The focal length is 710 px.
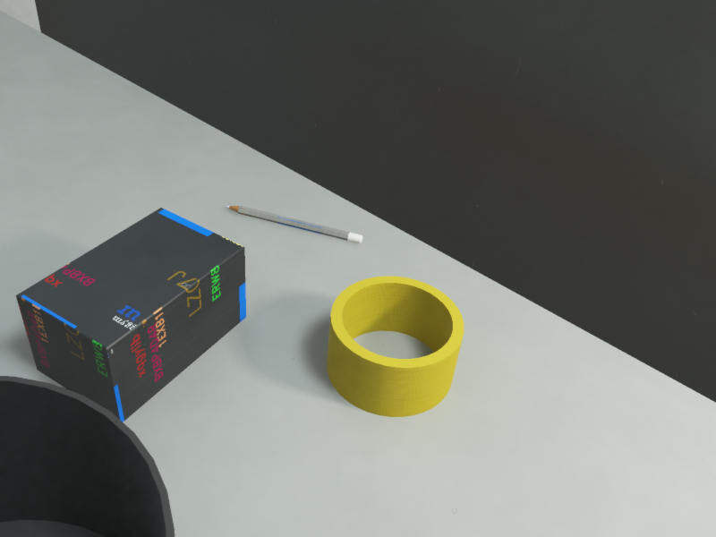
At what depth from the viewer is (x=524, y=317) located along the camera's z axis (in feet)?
1.861

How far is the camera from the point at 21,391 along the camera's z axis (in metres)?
0.330

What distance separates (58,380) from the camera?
0.472 meters

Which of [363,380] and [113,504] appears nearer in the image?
[113,504]

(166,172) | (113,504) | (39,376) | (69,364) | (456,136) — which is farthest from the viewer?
(456,136)

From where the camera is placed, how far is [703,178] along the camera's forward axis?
671mm

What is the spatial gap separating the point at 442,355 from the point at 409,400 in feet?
0.126

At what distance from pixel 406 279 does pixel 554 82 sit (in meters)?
0.335

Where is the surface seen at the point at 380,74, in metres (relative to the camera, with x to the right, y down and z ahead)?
(0.028, -0.239, 0.875)

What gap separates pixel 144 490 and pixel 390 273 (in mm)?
318

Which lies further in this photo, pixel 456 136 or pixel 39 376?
pixel 456 136

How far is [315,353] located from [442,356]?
4.12 inches

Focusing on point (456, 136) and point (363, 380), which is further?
point (456, 136)

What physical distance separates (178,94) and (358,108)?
15.80 inches

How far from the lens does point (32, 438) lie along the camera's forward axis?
13.81 inches

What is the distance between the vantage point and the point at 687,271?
2.369ft

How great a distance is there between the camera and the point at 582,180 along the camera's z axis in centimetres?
75.6

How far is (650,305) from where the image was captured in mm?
768

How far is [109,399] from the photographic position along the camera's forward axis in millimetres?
443

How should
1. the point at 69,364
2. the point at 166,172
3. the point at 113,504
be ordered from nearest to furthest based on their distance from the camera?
the point at 113,504 < the point at 69,364 < the point at 166,172

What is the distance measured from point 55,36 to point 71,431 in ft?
4.060

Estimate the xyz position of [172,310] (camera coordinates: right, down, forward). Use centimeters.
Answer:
(-11.9, 2.7, 45.2)

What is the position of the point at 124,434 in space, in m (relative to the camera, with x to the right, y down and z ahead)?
(-0.102, 0.073, 0.310)
